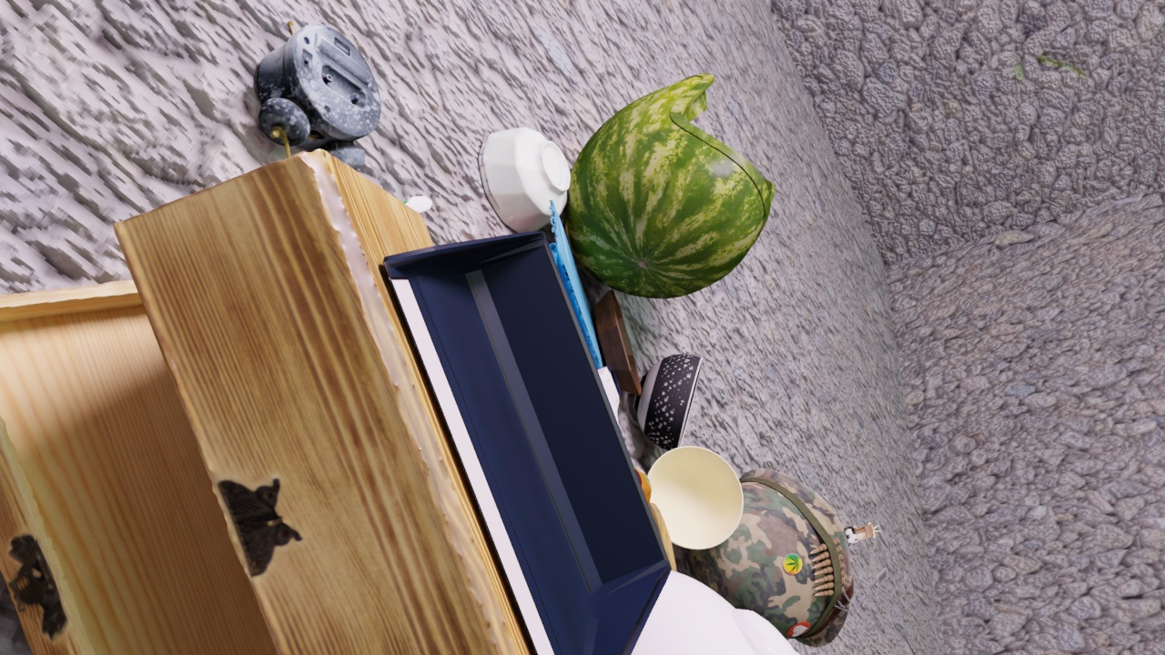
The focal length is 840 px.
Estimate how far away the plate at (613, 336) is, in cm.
96.4
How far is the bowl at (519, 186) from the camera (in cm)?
89.4
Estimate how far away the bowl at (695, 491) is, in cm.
98.9
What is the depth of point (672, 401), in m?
0.987
